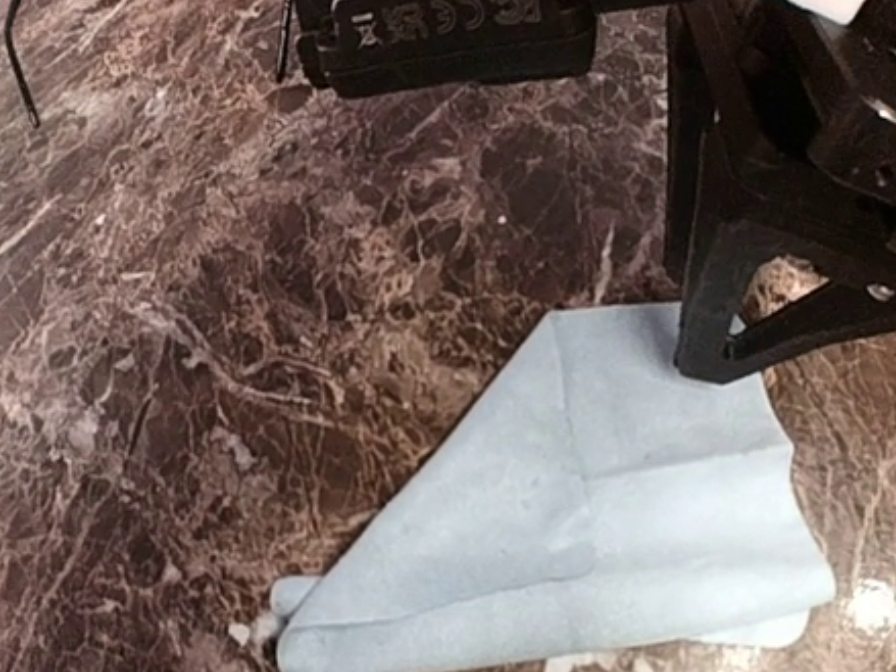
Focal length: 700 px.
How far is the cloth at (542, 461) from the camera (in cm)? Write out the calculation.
Physical size ≈ 8.4 cm
Edge pixels: (532, 335), (558, 654)
Size in pixels = √((558 - 532)² + (654 - 335)²) = 320 px
Distance = focal length × physical size / size in pixels = 700 × 8.4 / 320 = 18.4 cm
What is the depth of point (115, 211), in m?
0.206
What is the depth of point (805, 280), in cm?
20.1
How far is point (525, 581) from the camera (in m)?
0.165
